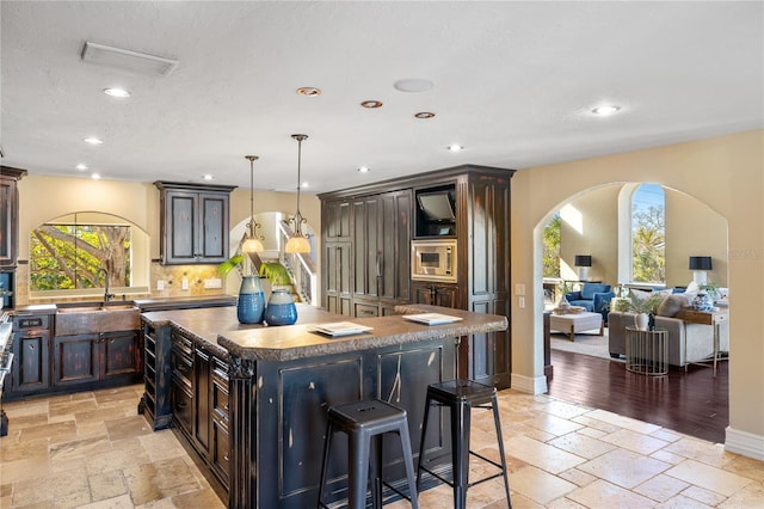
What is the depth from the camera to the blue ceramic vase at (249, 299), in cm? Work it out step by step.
Edges: (251, 275), (251, 324)
True span across the line of sight: about 36.8 cm
Span in pixels = 324 - 275 = 49 px
Focal length: about 500 px
Distance from the camera = focal length * true span / span in pixels = 500 * 36.8 / 49 = 375.5 cm
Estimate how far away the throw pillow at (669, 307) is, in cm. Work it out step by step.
Edges: (680, 295), (659, 316)
True span across the line of sight: about 38.5 cm
Span in pixels = sqrt((680 - 659)^2 + (316 - 295)^2) = 30 px
Distance from the camera = focal length * true span / span in pixels = 500 * 38.5 / 30 = 641.7 cm
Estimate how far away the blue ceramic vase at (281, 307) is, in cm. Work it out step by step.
Edges: (281, 288), (281, 326)
True span across the line of sight: about 26.6 cm
Span in pixels = 326 - 288 = 38 px
Distance from the camera = focal length * true span / span in pixels = 500 * 26.6 / 38 = 350.0 cm
